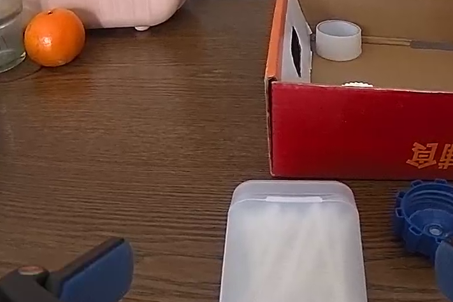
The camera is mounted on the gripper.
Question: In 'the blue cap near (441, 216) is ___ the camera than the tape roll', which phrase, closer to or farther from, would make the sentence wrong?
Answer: Farther from

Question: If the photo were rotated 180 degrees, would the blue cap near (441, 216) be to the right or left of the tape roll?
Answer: Left

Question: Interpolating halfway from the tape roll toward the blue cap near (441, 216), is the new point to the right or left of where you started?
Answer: Right

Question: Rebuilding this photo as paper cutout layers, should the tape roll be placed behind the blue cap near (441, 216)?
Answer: Yes

